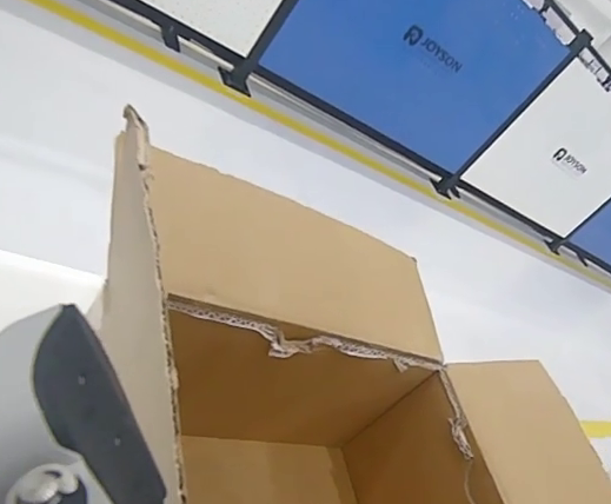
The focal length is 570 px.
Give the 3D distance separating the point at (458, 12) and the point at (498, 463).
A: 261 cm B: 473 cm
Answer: A
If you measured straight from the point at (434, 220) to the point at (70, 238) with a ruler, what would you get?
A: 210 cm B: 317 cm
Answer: A
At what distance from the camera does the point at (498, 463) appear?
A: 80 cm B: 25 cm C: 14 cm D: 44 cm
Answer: D
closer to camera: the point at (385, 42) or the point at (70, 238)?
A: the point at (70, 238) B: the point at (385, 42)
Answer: A
